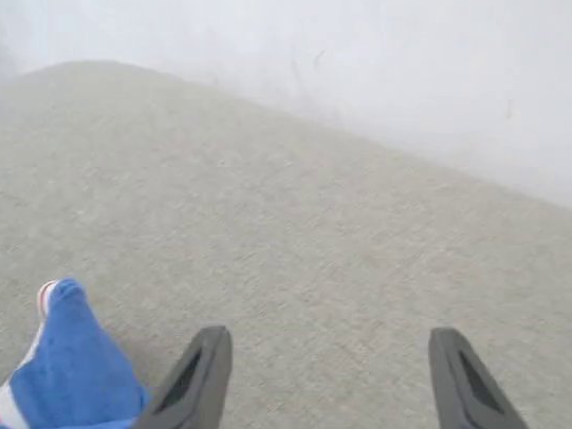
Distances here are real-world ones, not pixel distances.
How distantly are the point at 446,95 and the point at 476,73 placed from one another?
0.135 feet

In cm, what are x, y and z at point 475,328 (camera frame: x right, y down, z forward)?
(9.6, 5.7, 25.3)

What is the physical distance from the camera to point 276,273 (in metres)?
0.299

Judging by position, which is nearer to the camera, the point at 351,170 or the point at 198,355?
the point at 198,355

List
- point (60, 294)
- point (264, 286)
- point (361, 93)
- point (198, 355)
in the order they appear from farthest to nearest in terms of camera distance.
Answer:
point (361, 93) > point (264, 286) > point (60, 294) > point (198, 355)

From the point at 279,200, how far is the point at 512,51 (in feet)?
0.849

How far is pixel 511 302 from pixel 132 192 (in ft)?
0.879

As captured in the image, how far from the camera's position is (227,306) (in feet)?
0.915

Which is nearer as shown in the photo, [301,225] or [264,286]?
[264,286]

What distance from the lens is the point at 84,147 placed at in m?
0.466

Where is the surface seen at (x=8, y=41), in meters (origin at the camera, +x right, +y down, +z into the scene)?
(-0.606, -0.376, 1.239)

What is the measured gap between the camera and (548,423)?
0.671ft

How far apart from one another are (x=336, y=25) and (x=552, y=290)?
402 mm

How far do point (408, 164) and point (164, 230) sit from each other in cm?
20.1

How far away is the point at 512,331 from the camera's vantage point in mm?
250

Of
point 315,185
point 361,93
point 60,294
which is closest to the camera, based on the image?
point 60,294

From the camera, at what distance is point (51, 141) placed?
1.585ft

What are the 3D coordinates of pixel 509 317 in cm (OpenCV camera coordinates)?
(11.6, 5.3, 25.9)

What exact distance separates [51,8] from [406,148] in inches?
29.88

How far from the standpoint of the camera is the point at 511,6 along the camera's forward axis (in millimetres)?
440

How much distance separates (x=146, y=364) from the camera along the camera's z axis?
25.3cm

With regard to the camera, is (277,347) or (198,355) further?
(277,347)

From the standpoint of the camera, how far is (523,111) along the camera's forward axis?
0.476 metres
